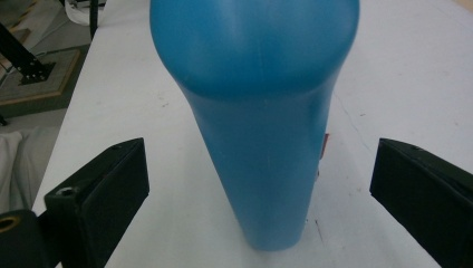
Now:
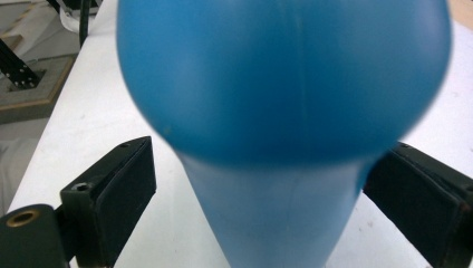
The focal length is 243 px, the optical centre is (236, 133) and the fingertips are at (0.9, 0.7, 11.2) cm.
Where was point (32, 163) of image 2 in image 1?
[57, 145]
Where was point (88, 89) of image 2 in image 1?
[102, 78]
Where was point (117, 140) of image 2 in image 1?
[132, 122]
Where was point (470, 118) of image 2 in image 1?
[465, 96]
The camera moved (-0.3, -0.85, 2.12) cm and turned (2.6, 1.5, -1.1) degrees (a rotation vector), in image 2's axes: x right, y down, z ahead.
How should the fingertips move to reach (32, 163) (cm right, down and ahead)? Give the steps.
In image 1: (57, 145)
Lens distortion: small
Corrected for the turn = (57, 145) rotated by (-2.6, -1.5, 1.1) degrees = (46, 153)
Shift in x = 46 - 32 = 14 px
Pixels from centre = 46 - 236 = -190 px
Depth = (focal length × move right - pixels from centre × move ahead) / shift = (243 × (-0.3) - (-190) × 2.12) / 14 = (-72.9 - (-402.8)) / 14 = 329.9 / 14 = 23.6 cm
Right of the camera = (x - centre x) × depth / focal length = (32 - 236) × 23.6 / 243 = -19.8 cm
Down from the camera = (y - centre y) × depth / focal length = (163 - 133) × 23.6 / 243 = 2.9 cm
From the fingertips = (right, down, depth) - fingertips = (-19.8, 2.9, 23.6) - (0.9, 0.7, 11.2) = (-20.7, 2.2, 12.4) cm
Between the fingers? no
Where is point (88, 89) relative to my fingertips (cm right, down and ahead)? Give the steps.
In image 1: (102, 78)
Lens distortion: small
Corrected for the turn = (102, 78) rotated by (-2.6, -1.5, 1.1) degrees = (96, 86)
Shift in x = 96 - 88 = 8 px, too small to triangulate
Depth by eye ≈ 29.3 cm
Right of the camera = (x - centre x) × depth / focal length = (88 - 236) × 29.3 / 243 = -17.8 cm
Down from the camera = (y - centre y) × depth / focal length = (89 - 133) × 29.3 / 243 = -5.3 cm
From the fingertips = (right, down, depth) - fingertips = (-17.8, -5.3, 29.3) - (0.9, 0.7, 11.2) = (-18.7, -6.0, 18.1) cm
Between the fingers? no
